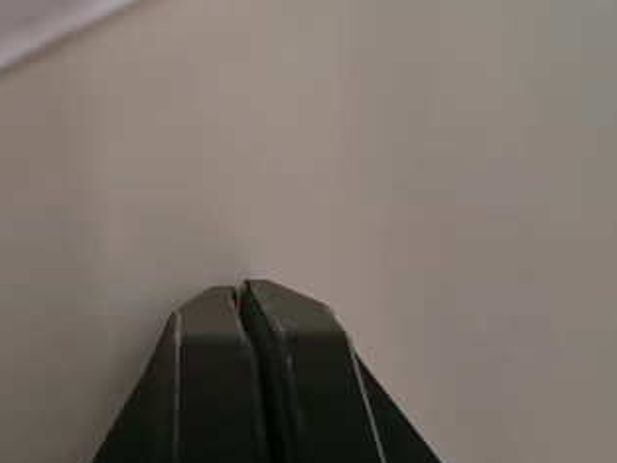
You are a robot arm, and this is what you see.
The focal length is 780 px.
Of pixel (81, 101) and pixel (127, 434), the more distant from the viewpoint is pixel (81, 101).
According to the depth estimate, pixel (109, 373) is 93mm from the camera.
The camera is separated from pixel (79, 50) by 104mm.
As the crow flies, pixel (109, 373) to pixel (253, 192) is 32mm.
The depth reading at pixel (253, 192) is 107mm.
